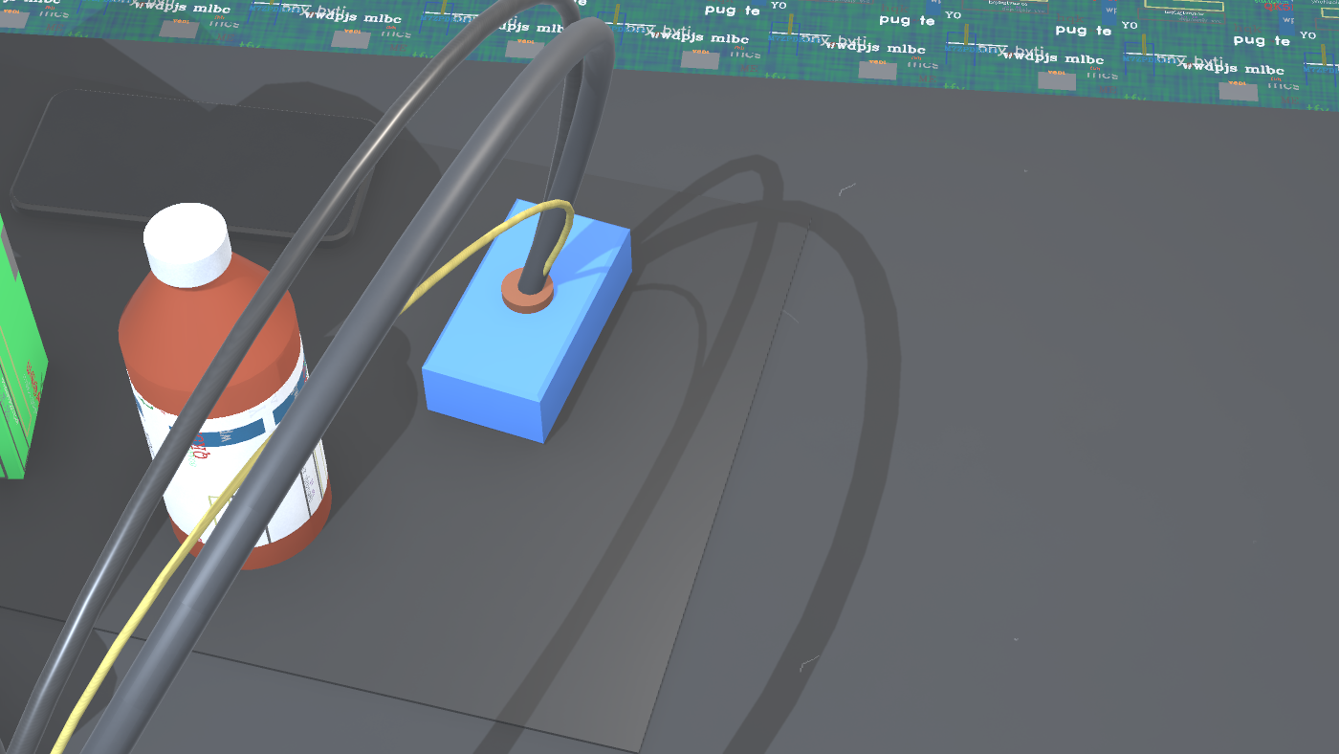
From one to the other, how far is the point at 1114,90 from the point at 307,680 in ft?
5.350

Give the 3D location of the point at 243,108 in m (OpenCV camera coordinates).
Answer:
(-0.198, -0.125, 1.193)

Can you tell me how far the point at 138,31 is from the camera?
100.70 inches

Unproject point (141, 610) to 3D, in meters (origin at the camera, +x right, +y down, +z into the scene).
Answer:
(-0.153, 0.068, 0.742)

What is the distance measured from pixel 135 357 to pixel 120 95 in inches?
11.05

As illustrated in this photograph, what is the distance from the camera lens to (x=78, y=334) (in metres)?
1.119

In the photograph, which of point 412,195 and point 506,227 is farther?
point 412,195

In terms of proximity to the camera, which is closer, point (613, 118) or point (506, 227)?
point (506, 227)

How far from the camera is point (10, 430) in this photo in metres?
1.050

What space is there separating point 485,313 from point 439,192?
0.384m

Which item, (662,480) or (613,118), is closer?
(662,480)

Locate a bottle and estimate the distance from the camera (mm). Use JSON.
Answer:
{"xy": [181, 351], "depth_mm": 944}

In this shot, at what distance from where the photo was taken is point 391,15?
2.565 m

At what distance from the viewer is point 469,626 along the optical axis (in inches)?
40.15

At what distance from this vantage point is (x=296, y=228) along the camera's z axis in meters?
1.145

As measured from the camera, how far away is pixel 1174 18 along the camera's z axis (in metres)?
2.543

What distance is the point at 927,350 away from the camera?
3.631ft

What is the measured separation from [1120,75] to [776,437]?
1504 millimetres
